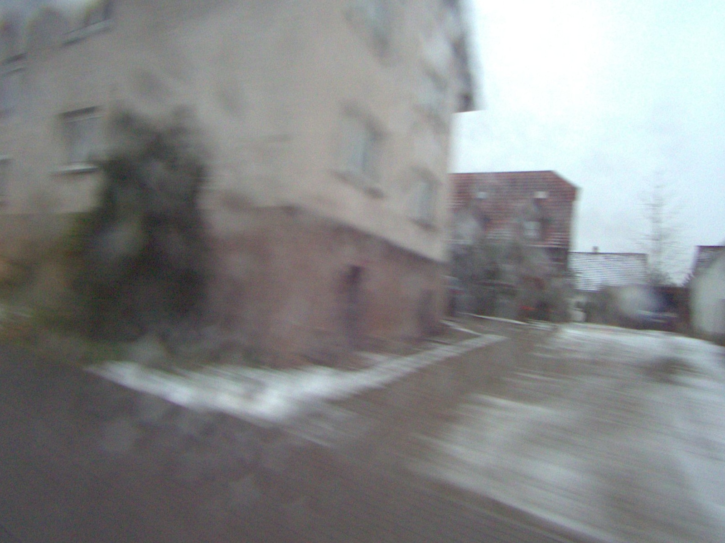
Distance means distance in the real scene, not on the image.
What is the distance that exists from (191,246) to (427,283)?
800cm

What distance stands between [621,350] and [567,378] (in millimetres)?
5344

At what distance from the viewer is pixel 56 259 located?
617cm

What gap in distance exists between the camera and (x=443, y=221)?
14219 millimetres

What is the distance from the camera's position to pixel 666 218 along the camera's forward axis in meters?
30.4

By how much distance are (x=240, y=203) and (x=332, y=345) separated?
2.80 metres

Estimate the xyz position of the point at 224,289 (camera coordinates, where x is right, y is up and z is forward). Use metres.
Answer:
(-2.30, -0.29, 7.44)

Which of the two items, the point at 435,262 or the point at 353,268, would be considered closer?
the point at 353,268

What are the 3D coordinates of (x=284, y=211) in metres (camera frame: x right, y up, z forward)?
(-1.23, 0.90, 7.04)

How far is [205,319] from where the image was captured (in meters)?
7.45

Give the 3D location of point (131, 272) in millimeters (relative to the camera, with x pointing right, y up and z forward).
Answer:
(-2925, -11, 5631)

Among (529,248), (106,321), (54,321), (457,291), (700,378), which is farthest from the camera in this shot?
(529,248)

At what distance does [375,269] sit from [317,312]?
2.48 meters

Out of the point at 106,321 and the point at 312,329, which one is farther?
the point at 312,329

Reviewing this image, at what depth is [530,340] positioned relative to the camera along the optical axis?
45.3ft

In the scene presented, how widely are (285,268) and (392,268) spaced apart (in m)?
4.07

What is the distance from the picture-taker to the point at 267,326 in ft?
22.6

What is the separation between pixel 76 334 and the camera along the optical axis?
239 inches

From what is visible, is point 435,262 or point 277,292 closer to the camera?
point 277,292

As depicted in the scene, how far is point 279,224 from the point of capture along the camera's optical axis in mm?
7019

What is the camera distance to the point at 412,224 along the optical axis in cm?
1178

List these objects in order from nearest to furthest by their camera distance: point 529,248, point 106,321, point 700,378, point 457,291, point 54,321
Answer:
point 106,321, point 54,321, point 700,378, point 457,291, point 529,248

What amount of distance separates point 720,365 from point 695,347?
3204 mm
